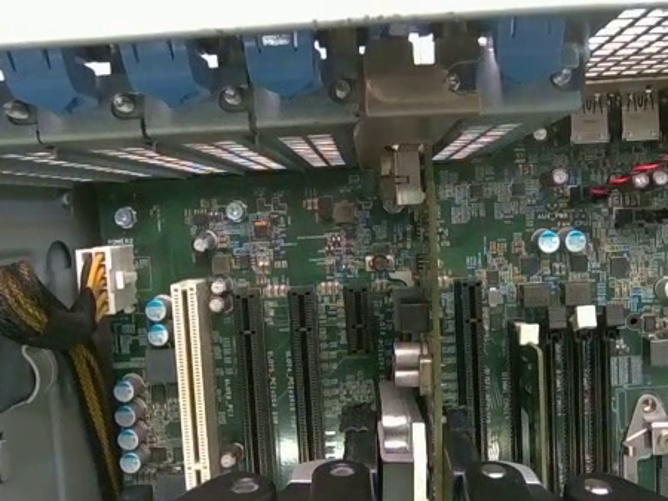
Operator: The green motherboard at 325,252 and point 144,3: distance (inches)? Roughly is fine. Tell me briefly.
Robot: Looks like 6 in.
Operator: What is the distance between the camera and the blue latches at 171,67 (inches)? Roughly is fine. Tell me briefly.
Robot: 4 in or so.
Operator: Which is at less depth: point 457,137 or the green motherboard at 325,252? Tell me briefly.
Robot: Point 457,137 is in front.
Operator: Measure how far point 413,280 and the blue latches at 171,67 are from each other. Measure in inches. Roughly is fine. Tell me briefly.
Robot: approx 5 in
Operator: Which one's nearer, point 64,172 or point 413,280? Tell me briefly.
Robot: Point 64,172, by the look of it.
